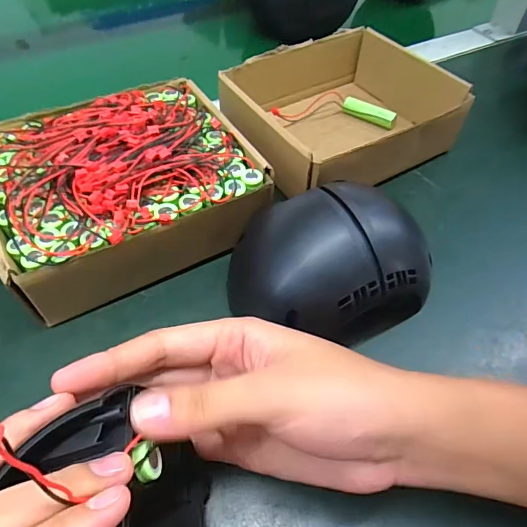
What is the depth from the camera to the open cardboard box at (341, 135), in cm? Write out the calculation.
Edge pixels: (247, 139), (465, 80)
Physical span across the line of sight ≈ 19.0 cm
Span in the image = √((465 - 247)² + (139 - 80)²) = 226 px
Focal length ≈ 440 px
Distance = focal length × physical span / span in the image = 440 × 19.0 / 226 = 37.0 cm
